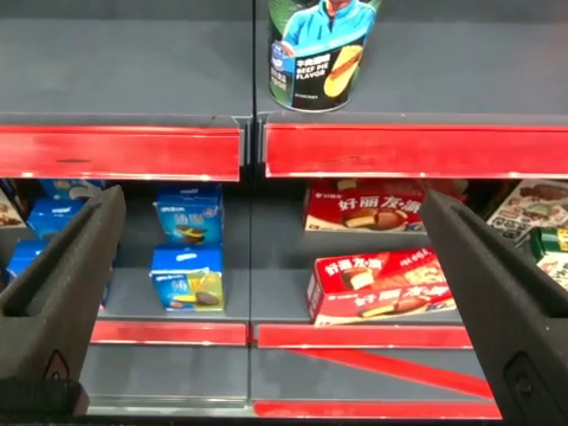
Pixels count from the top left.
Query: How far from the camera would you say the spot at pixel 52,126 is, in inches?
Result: 10.8 in
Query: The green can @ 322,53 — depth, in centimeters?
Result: 26.8 cm
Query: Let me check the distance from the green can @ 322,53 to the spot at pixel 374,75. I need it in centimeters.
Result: 8.3 cm
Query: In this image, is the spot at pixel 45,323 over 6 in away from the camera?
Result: no
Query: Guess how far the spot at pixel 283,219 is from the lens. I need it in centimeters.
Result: 75.2 cm
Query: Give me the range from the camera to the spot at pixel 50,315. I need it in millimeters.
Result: 72 mm
